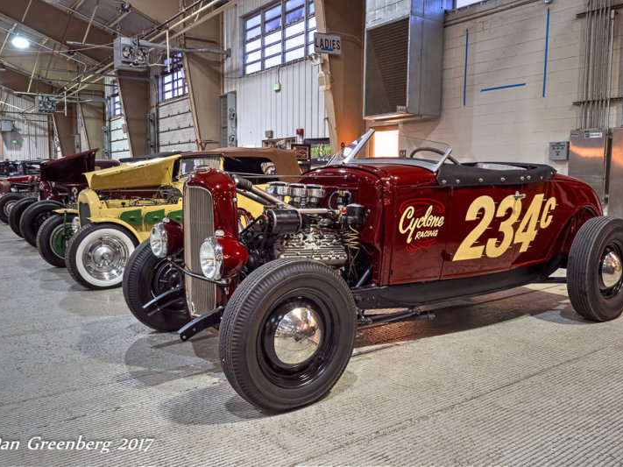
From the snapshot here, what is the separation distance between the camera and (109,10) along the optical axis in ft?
57.1

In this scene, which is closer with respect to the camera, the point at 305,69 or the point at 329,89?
the point at 329,89

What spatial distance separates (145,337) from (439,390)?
2.00m

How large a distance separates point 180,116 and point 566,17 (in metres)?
13.9

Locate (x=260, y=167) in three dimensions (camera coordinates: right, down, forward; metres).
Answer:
(-0.59, -0.76, 5.81)

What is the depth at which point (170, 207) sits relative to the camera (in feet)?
17.4

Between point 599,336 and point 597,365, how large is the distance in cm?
63

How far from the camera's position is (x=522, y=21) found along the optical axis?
8.00m

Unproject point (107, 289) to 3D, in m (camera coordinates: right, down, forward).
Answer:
(-2.03, 0.56, 4.95)

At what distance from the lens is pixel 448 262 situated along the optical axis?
3.26 metres

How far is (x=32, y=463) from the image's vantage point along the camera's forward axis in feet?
6.30

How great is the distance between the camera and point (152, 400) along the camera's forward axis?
2.46 metres

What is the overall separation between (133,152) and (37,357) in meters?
18.8

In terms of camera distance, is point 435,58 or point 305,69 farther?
point 305,69

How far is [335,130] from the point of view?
10.5 meters

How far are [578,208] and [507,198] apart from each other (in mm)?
943

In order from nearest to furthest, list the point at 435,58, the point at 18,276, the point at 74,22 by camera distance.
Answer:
the point at 18,276
the point at 435,58
the point at 74,22

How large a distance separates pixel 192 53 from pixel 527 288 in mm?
13623

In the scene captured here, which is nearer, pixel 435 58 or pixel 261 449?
pixel 261 449

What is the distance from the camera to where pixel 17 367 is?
2907mm

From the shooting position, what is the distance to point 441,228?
10.4 ft

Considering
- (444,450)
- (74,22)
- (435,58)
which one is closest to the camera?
(444,450)

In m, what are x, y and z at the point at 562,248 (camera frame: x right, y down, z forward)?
(1.99, 0.12, 4.00)
